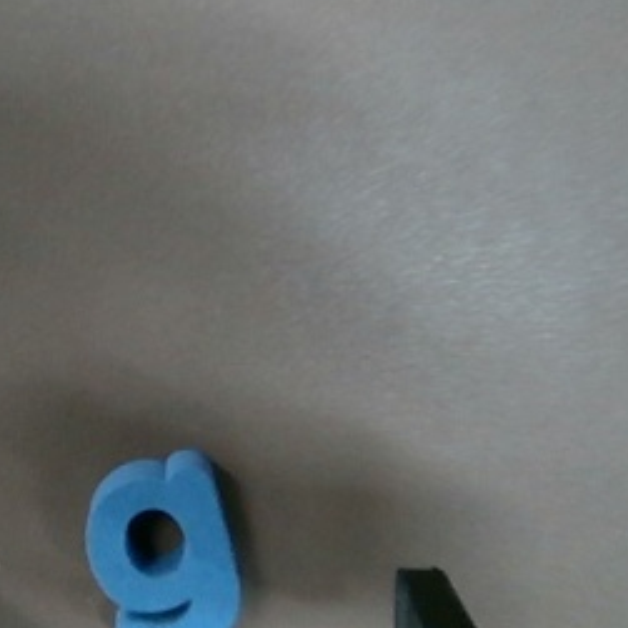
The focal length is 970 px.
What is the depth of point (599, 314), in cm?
16.8
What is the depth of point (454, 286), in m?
0.168
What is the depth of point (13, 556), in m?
0.173
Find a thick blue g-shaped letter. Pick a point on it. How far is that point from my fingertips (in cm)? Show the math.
Where the fingertips would meet: pixel (112, 586), depth ~ 16.4 cm
Thick blue g-shaped letter: pixel (178, 594), depth ~ 16.2 cm
Ahead = object depth - fingertip depth = 16.2 - 16.4 = -0.2 cm
Right of the fingertips ~ 1.1 cm
Down from the fingertips ~ 0.1 cm
Total distance = sqrt(ahead**2 + right**2 + down**2) = sqrt((-0.2)**2 + 1.1**2 + 0.1**2) = 1.1 cm
